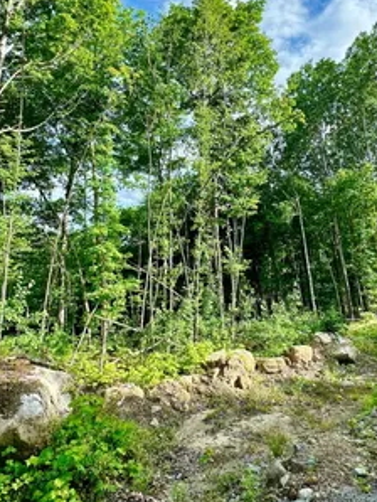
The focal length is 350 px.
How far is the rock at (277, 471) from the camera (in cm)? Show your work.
Opposite edges: (277, 459), (277, 487)
Physical size ≈ 25.4 cm
Size in the image = 487 - 459 = 28 px
Depth = focal length × physical size / size in the image = 350 × 25.4 / 28 = 317.5 cm
